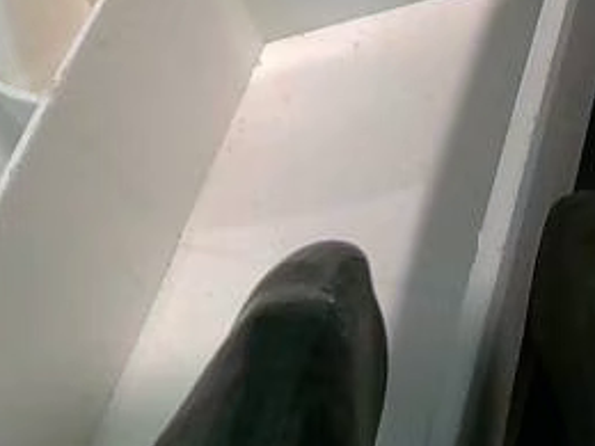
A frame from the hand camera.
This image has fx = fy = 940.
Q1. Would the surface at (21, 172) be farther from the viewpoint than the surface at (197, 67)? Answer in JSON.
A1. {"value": false}

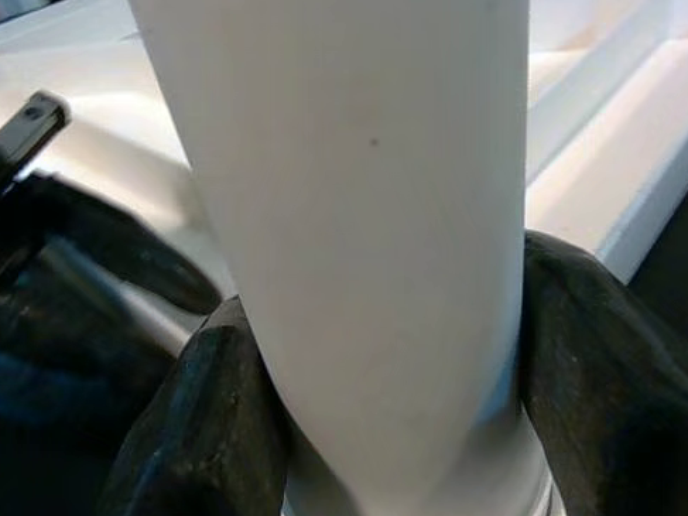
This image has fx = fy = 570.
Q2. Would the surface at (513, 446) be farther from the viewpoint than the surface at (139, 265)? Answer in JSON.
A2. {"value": false}

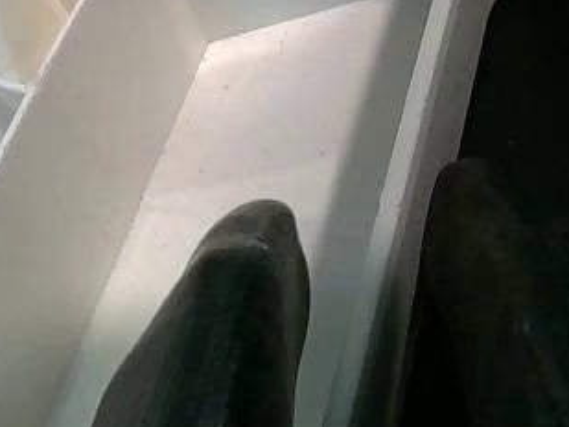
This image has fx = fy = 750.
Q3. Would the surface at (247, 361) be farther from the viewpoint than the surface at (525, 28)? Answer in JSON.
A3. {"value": false}

